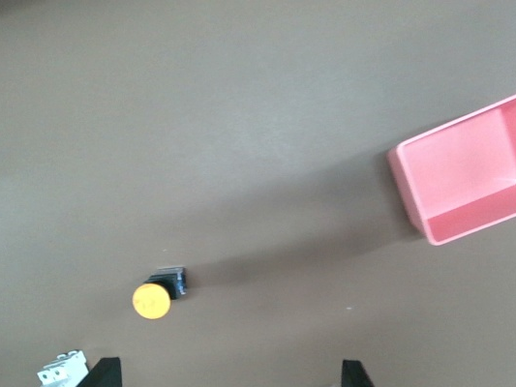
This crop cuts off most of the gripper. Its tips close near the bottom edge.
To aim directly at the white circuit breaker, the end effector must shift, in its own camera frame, down.
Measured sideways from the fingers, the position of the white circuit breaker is 23.3 cm left.
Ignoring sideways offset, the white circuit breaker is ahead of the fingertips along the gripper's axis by 27.7 cm.
